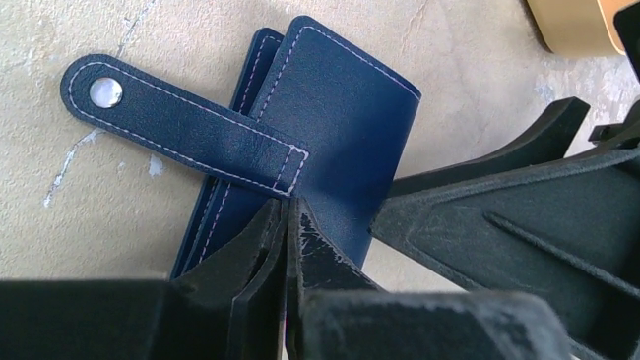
find the forward offset of the card holder at pixel <349, 122> from the fingertips along the approach axis
[A] 9.8 centimeters
[B] 1.7 centimeters
[C] 3.1 centimeters
[D] 5.5 centimeters
C
How far across, left or right, is the card holder at pixel <349, 122> from the jaws?
[A] right: 2.3 centimeters
[B] left: 2.3 centimeters
A
